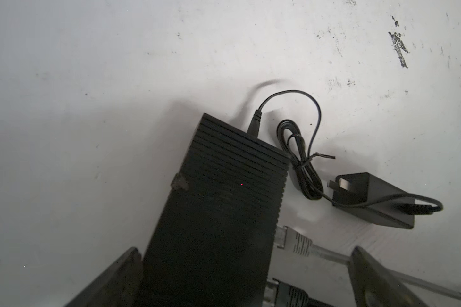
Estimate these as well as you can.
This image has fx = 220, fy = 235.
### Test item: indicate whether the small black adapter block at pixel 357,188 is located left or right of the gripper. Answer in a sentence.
With respect to the fingers, the small black adapter block at pixel 357,188 is located on the right.

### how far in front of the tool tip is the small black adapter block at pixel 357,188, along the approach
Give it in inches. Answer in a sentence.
The forward distance from the fingertips along the approach axis to the small black adapter block at pixel 357,188 is 2.5 inches.

